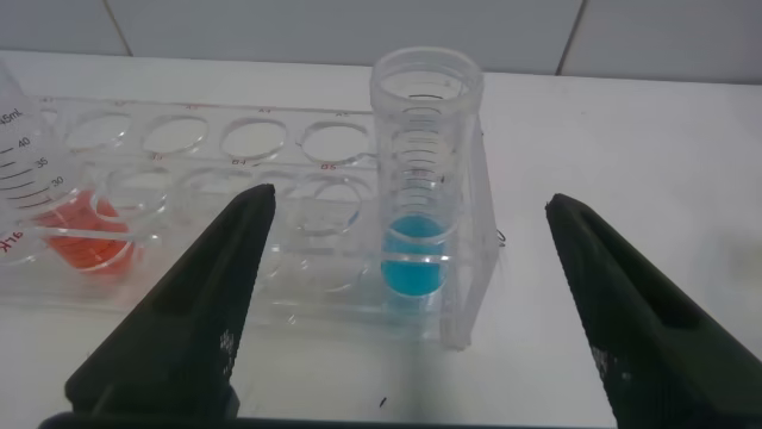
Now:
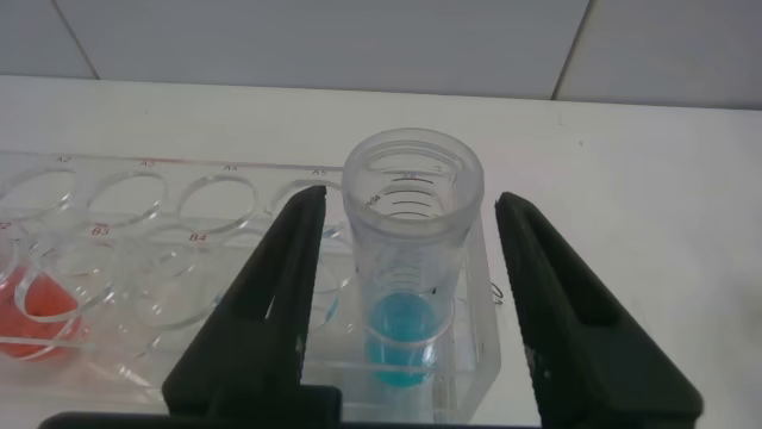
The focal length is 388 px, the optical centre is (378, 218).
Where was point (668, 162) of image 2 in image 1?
[665, 130]
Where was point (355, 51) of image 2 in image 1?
[370, 28]
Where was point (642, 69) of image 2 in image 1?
[642, 44]
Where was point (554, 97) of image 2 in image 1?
[558, 72]
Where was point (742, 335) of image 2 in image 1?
[724, 275]
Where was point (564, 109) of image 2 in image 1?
[567, 82]
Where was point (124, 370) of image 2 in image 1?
hidden
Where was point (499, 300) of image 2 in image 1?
[502, 243]
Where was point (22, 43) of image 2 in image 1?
[64, 22]
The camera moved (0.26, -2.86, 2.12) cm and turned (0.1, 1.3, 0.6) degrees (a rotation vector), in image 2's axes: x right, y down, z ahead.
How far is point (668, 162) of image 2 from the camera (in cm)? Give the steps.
Same point in image 1: (665, 130)
Lens distortion: small
With the camera's turn undone = (665, 130) rotated by (-0.1, -1.3, -0.6) degrees = (651, 129)
Shift in y = 129 - 162 = -33 px
Pixels from centre = 129 - 218 = -89 px
Depth = (focal length * move down - pixels from centre * move ahead) / shift = (388 * (-2.86) - (-89) * 2.12) / (-33) = (-1109.68 - (-188.68)) / (-33) = -921 / (-33) = 27.9 cm
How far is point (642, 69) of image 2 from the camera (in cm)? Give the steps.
Same point in image 1: (642, 44)
Lens distortion: small
With the camera's turn undone = (642, 44) rotated by (-0.1, -1.3, -0.6) degrees = (627, 45)
Shift in y = 45 - 69 = -24 px
Pixels from centre = 45 - 218 = -173 px
Depth = (focal length * move down - pixels from centre * move ahead) / shift = (388 * (-2.86) - (-173) * 2.12) / (-24) = (-1109.68 - (-366.76)) / (-24) = -742.92 / (-24) = 31.0 cm
